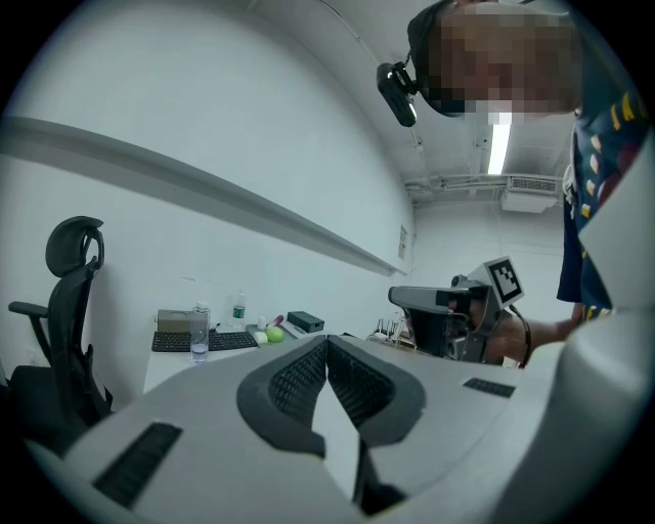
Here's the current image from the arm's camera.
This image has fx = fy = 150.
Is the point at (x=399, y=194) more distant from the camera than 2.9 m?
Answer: No.
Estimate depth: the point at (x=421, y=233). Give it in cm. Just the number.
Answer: 290.7
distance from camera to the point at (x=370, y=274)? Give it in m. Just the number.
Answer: 1.998
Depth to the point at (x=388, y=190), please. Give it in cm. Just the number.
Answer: 193.1
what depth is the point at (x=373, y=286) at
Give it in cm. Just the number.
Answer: 206.4
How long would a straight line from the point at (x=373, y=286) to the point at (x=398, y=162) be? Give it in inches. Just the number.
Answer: 77.2
